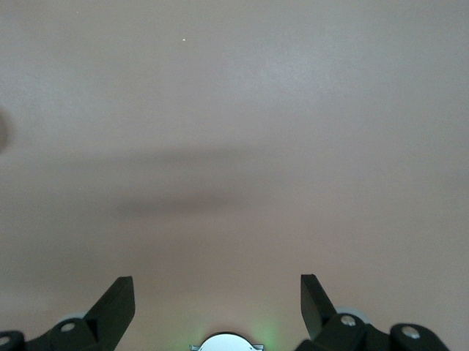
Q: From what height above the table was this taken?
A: It's 59.6 centimeters up.
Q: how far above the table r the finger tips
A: I'd estimate 45.0 centimeters.
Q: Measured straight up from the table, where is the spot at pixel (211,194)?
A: Its height is 0.0 centimeters.
